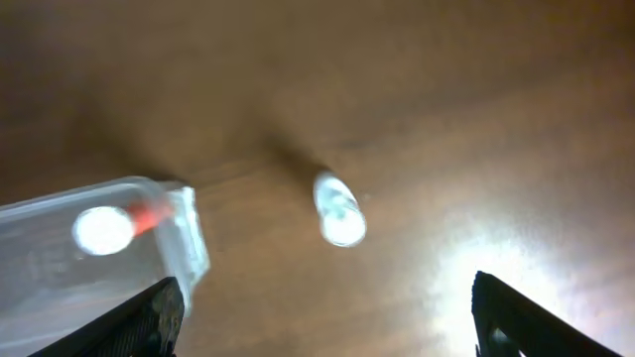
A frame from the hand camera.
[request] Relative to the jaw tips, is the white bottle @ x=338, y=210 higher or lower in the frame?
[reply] Higher.
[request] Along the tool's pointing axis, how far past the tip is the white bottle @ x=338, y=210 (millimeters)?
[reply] Around 131 millimeters.
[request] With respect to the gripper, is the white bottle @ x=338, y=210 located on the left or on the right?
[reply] Right.
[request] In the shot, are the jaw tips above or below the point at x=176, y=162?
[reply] Below.
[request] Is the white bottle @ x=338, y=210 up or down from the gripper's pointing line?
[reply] Down.
